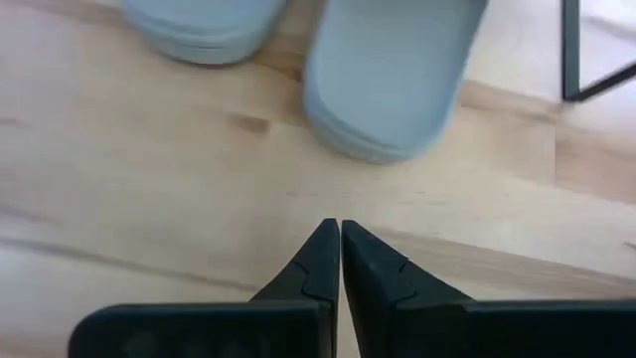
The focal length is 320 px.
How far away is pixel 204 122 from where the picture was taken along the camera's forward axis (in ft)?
0.57

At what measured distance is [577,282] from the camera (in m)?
0.18

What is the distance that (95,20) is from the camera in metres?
0.18

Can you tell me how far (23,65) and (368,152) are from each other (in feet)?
0.61

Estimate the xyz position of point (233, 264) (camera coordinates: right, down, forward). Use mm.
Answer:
(-41, 42, 160)

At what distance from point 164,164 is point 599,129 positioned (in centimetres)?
27.0

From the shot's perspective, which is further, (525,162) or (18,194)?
(525,162)

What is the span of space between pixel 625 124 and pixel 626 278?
10.2 cm

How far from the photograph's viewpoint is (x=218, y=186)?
16.8 centimetres

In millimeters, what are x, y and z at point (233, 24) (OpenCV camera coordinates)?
(-42, -77, 161)

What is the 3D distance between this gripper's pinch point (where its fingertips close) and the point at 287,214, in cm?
6.5

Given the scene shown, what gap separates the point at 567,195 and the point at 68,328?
0.909ft

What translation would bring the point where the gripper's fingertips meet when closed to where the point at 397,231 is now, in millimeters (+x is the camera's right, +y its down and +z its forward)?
(33, 10, 67)

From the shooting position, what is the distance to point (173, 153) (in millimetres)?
168

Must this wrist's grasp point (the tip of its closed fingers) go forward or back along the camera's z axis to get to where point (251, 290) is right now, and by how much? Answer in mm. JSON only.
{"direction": "forward", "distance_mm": 49}

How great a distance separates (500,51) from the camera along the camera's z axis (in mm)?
213

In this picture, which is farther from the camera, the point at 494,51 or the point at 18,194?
the point at 494,51

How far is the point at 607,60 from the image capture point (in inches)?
8.82

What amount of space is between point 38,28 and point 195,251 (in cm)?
14.8

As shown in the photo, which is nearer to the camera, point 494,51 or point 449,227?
point 449,227

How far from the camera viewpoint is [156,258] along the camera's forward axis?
15.6 cm

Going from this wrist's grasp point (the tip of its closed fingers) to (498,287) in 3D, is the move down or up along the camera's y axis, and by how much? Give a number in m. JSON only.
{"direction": "down", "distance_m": 0.042}

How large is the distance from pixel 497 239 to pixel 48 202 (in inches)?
9.27

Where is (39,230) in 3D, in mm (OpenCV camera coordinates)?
(-131, 24, 151)

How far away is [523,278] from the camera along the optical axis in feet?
0.59
